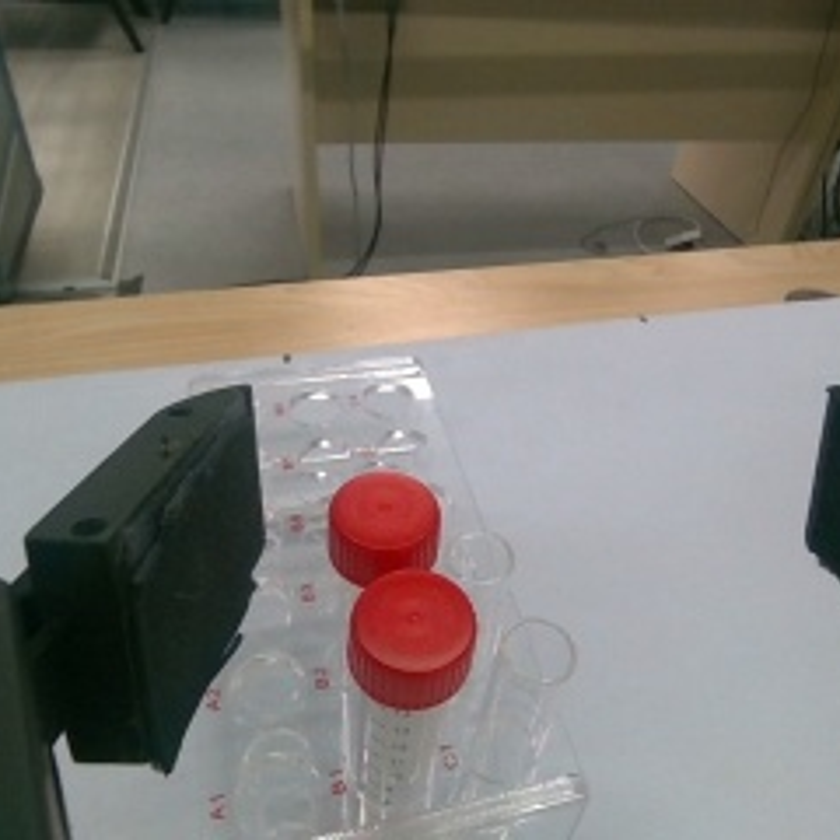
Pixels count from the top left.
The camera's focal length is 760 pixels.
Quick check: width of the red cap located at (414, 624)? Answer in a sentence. The estimated width of the red cap located at (414, 624) is 1.9 centimetres.
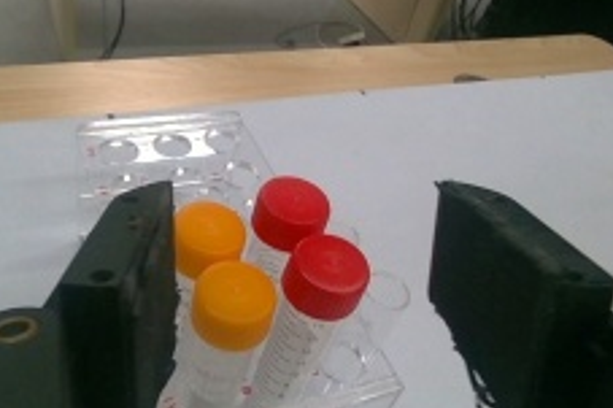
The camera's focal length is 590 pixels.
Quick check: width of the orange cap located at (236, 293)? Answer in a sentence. The estimated width of the orange cap located at (236, 293) is 2.0 centimetres.
